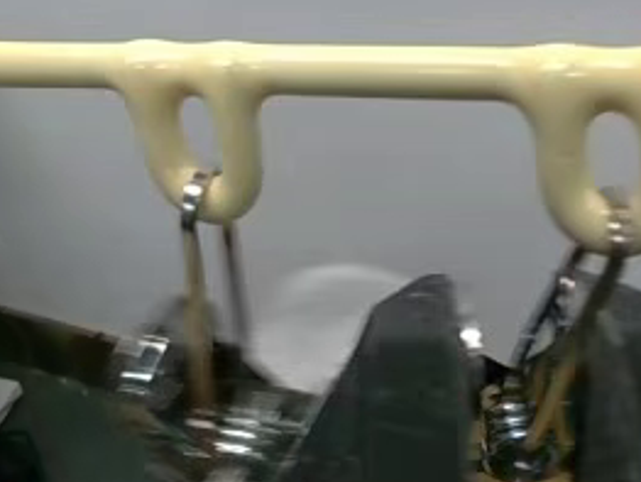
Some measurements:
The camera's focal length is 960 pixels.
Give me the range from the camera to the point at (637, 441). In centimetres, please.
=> 7.3 centimetres
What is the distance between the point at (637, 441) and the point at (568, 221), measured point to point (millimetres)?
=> 19 millimetres
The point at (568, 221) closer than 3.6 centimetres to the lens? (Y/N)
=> N
